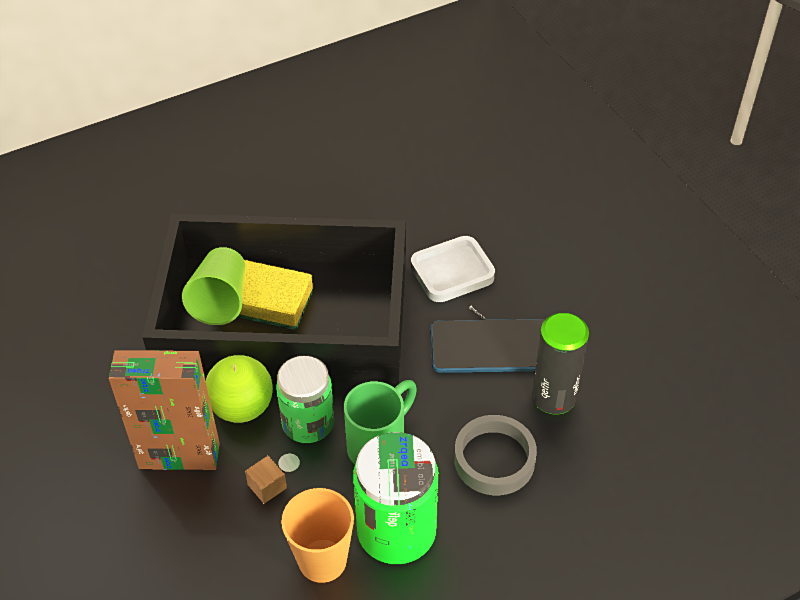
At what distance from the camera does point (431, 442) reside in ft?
4.50

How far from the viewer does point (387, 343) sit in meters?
1.37

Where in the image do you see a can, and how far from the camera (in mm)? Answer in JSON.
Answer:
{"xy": [559, 362], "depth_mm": 1312}

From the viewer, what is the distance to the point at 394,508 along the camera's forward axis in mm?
1180

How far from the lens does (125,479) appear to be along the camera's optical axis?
1342 mm

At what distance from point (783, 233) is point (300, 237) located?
5.278 ft

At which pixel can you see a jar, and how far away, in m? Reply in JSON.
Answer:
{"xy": [305, 399], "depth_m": 1.301}

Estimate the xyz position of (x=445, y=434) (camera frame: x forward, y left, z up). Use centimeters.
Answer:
(137.8, -5.3, -15.8)

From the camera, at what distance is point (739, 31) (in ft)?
10.59

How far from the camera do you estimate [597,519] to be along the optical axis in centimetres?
130.6

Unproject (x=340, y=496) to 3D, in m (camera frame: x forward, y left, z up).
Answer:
(1.224, 0.062, -0.204)

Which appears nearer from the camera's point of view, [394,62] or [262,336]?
[262,336]

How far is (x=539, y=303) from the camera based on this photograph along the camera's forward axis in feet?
4.93

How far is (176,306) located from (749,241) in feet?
5.44

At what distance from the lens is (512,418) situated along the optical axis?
139.2cm

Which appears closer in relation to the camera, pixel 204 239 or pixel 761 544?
pixel 761 544

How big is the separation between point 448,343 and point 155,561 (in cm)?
43.6

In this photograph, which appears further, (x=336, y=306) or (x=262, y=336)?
(x=336, y=306)
